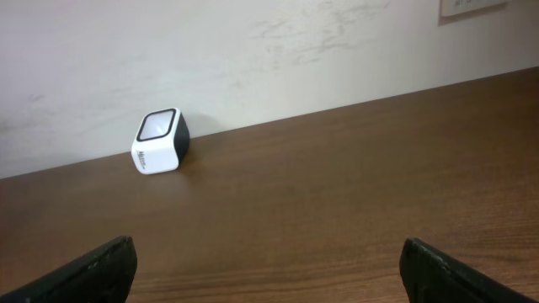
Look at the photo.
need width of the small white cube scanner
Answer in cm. Maybe 11.5 cm.
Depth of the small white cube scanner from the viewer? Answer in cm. Roughly 51.1 cm from the viewpoint.
